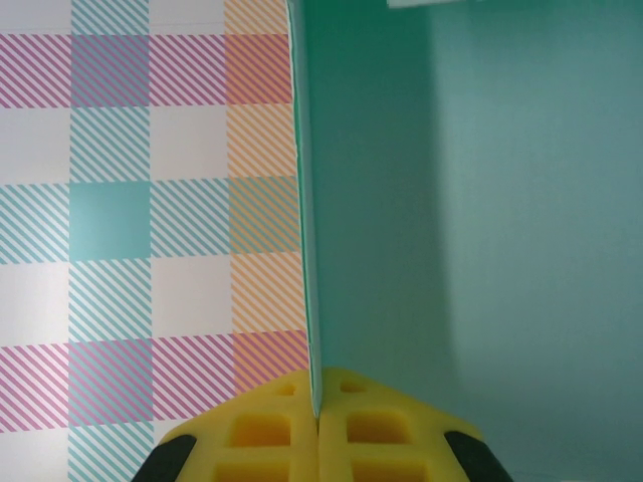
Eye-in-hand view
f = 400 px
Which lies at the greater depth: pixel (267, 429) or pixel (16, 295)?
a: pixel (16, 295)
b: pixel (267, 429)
a
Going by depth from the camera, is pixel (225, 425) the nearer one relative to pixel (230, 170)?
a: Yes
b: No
a
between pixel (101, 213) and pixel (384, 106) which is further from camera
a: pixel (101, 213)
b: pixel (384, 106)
a
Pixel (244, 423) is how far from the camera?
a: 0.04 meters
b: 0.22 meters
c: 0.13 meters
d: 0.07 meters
d
